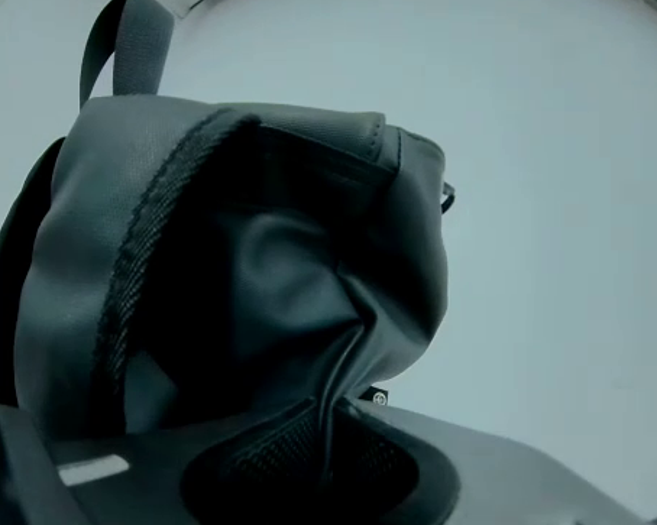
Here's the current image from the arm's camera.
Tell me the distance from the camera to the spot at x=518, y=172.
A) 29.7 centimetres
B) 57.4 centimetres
A)
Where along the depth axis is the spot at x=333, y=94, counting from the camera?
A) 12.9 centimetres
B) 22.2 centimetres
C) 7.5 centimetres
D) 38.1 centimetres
D)
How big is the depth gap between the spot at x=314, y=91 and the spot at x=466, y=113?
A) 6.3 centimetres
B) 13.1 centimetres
A)
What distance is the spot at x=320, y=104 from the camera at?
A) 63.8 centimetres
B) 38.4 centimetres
B)
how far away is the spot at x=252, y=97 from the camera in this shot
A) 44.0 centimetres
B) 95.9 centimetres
A)
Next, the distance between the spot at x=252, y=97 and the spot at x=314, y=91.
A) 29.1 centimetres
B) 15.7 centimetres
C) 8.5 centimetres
B)
